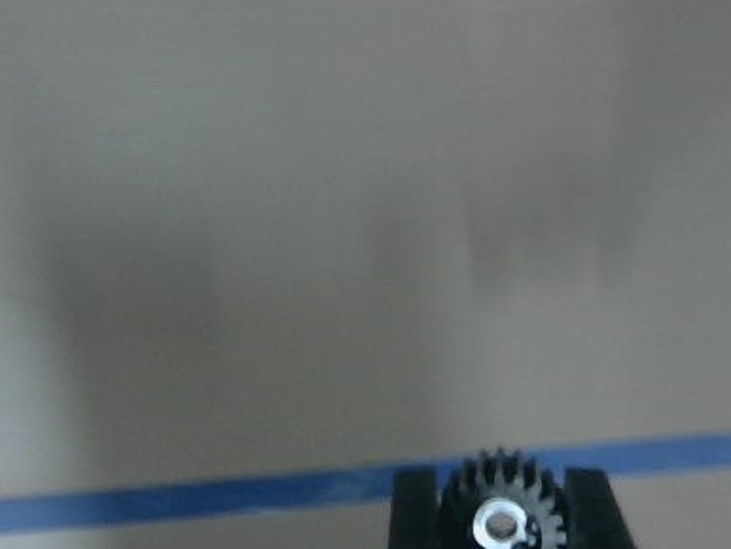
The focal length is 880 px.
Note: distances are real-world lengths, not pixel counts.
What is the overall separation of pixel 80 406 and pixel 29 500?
3.2cm

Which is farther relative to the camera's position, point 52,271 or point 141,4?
point 52,271

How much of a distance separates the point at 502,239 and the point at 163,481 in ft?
0.370

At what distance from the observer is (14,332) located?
235 millimetres

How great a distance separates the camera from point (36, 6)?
21.0 cm

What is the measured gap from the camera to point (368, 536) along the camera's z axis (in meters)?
0.251

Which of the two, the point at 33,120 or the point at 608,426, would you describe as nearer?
the point at 33,120

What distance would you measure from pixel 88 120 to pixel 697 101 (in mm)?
151

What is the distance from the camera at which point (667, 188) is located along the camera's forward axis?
219 millimetres

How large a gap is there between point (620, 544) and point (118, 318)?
0.148m

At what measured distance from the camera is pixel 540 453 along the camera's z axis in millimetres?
242

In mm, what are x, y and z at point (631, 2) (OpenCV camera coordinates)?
(65, -66, 206)

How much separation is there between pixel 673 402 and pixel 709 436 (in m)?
0.015

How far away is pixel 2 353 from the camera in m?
0.237

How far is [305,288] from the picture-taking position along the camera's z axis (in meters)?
0.230

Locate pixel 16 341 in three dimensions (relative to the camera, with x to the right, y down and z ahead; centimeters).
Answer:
(-9.0, 1.7, 23.6)

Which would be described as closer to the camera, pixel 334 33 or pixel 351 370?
pixel 334 33

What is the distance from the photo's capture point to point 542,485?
0.148 m

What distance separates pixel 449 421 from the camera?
0.240m

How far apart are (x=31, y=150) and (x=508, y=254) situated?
12.2 cm

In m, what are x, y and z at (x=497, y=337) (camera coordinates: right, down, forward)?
(0.035, 0.017, 0.233)
